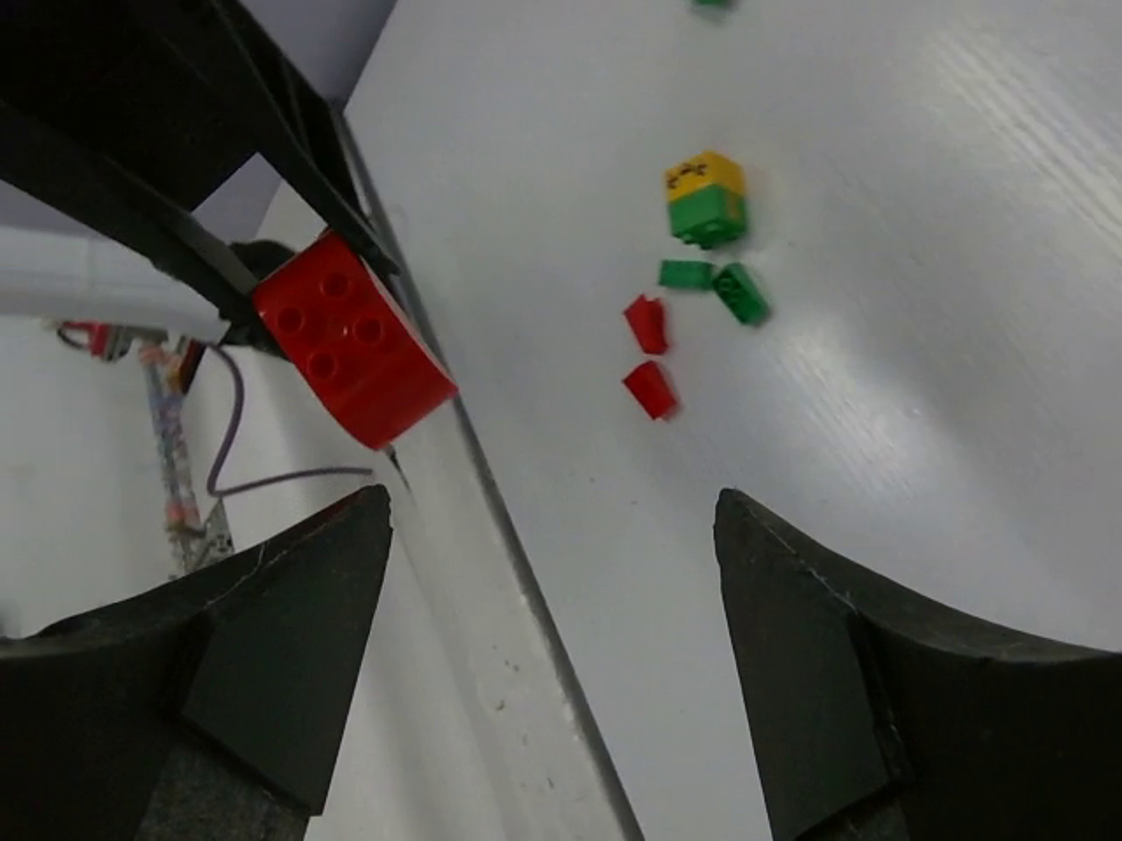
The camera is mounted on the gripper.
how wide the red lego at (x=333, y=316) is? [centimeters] 3.2
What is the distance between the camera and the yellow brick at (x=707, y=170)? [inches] 14.5
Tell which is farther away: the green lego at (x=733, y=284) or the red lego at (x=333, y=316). green lego
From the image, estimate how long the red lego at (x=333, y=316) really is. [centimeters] 5.8
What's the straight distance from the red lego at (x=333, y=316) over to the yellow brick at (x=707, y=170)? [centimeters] 24.7
